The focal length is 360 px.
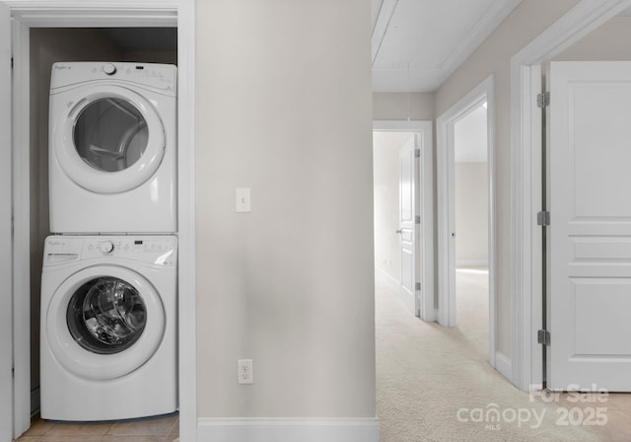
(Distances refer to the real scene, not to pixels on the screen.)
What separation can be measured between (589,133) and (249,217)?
2.10 metres

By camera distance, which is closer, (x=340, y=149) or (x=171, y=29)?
(x=340, y=149)

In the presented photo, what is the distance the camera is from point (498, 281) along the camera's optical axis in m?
2.61

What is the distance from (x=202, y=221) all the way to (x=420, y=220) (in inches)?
108

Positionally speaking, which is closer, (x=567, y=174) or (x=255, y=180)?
(x=255, y=180)

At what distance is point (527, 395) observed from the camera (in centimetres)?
221

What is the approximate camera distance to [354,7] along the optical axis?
1.71 meters

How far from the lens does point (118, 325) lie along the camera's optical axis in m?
2.06

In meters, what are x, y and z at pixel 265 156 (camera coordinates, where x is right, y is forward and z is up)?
(-0.24, 1.73, 0.31)

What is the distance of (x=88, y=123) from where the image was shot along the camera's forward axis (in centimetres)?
203

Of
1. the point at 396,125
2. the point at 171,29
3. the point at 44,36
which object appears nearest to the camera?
the point at 44,36

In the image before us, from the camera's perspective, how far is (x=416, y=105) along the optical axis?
153 inches

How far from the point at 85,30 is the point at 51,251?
5.36 ft

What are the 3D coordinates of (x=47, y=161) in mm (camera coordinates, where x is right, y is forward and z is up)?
(-1607, 2154, 358)

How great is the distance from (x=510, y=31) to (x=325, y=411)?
2.63m

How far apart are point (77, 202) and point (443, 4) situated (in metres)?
2.50

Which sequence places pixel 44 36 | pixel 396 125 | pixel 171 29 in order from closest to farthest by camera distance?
pixel 44 36 < pixel 171 29 < pixel 396 125

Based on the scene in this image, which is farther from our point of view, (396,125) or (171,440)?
(396,125)

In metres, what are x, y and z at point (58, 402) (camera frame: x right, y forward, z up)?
(-1.34, 1.87, -0.94)

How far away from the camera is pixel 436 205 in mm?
3803

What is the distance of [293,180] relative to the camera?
1729 mm

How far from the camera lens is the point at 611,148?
86.0 inches

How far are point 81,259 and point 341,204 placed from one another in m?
1.39
